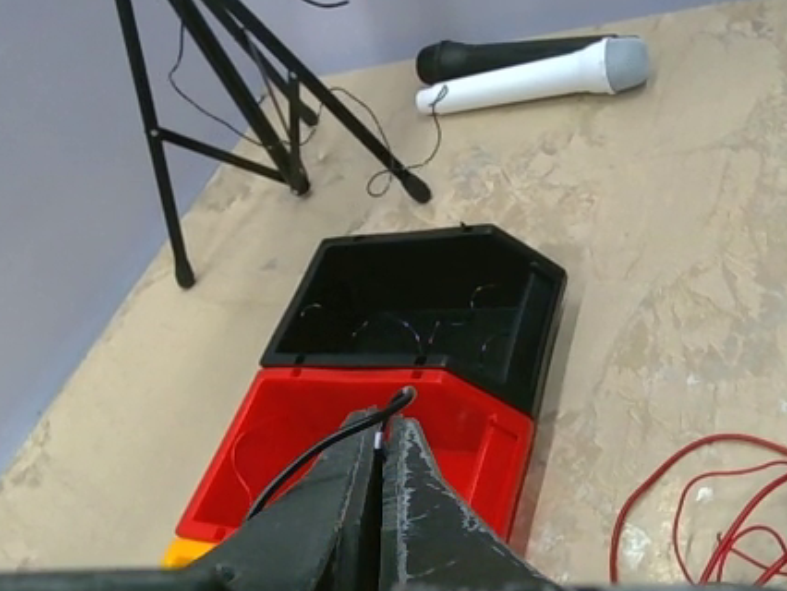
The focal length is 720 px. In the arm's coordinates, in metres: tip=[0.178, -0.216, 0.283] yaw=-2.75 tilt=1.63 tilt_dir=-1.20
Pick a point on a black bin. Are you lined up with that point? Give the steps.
Black bin: at (431, 300)
Spot straight below the gripper: below the image
Offset right in the image ≈ -0.086 m
Offset up in the image ≈ 0.311 m
Image right, in the arm's axes = (cos(yaw), sin(yaw)) = (cos(-2.75), sin(-2.75)) = (-0.924, -0.382)
Image up, in the arm's axes = (-sin(yaw), cos(yaw)) = (0.382, -0.924)
Move = offset right × image right + offset up × image up = -0.086 × (-0.924, -0.382) + 0.311 × (0.382, -0.924) = (0.198, -0.255) m
New position = tip + move = (0.178, -0.216) + (0.198, -0.255) = (0.376, -0.471) m
Distance to move = √(0.198² + (-0.255)²) = 0.323 m
Lined up (within 0.02 m)? 0.323 ≥ 0.02, so no
